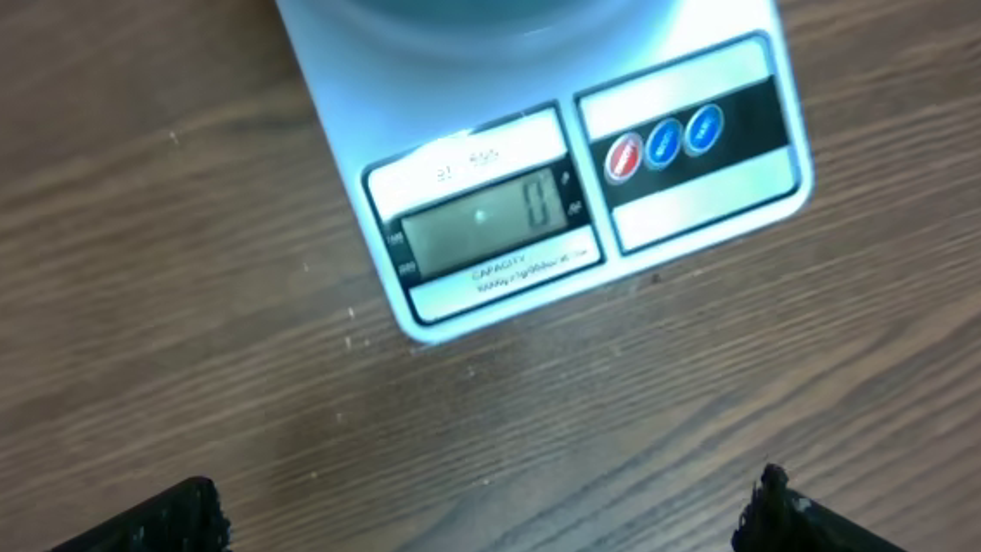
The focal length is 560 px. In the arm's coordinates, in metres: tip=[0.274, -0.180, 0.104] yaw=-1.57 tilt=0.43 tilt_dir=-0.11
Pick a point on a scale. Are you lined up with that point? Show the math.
Scale: pixel (568, 139)
Spot straight below the gripper: (476, 395)
Error right in the picture ~ 0.029 m
Error up in the picture ~ 0.088 m
Picture right, in the arm's axes = (cos(yaw), sin(yaw)) = (cos(-1.57), sin(-1.57)) = (0.001, -1.000)
Picture up, in the arm's axes = (-sin(yaw), cos(yaw)) = (1.000, 0.001)
Move = error right * picture right + error up * picture up = 0.029 * (0.001, -1.000) + 0.088 * (1.000, 0.001) = (0.088, -0.029) m
New position = tip + move = (0.274, -0.180) + (0.088, -0.029) = (0.362, -0.209) m
Distance to move = sqrt(0.088**2 + (-0.029)**2) = 0.093 m
Lined up (within 0.02 m)? 0.093 >= 0.02, so no
